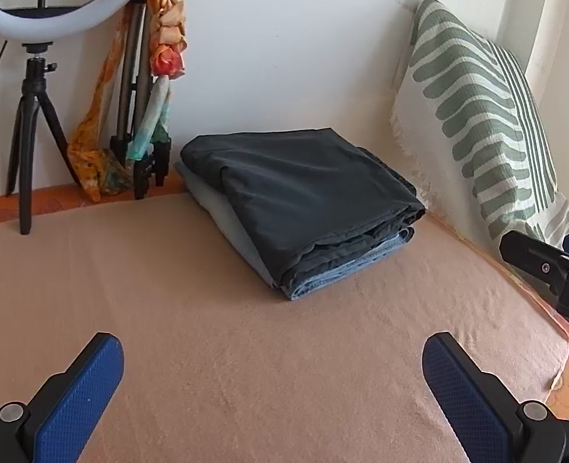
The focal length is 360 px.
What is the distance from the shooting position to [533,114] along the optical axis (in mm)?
835

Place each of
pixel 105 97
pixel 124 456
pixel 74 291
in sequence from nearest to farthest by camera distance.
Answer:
pixel 124 456 < pixel 74 291 < pixel 105 97

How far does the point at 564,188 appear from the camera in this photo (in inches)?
42.00

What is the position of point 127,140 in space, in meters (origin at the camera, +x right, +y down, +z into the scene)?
(-0.196, -0.114, 0.411)

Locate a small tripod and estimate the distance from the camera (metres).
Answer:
(27, 111), 0.290 metres

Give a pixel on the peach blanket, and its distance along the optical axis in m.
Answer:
[222,397], 0.252 m

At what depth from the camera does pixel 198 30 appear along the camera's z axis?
0.393 meters

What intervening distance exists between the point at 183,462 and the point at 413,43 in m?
0.769

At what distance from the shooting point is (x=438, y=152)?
0.653 meters

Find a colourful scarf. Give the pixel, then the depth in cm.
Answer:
(158, 77), 34.9 cm

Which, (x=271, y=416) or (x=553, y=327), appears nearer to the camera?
(x=271, y=416)

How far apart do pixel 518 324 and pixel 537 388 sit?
0.109 metres

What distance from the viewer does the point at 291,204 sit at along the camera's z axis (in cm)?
37.5

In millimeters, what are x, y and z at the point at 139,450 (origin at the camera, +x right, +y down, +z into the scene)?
(-97, 149, 198)

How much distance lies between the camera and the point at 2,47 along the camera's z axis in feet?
0.858

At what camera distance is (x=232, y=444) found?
8.69 inches

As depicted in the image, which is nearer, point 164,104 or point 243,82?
point 164,104

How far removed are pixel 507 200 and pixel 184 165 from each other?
0.557 meters

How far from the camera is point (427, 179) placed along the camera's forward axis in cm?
66.9

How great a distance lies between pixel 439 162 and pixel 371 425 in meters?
0.549
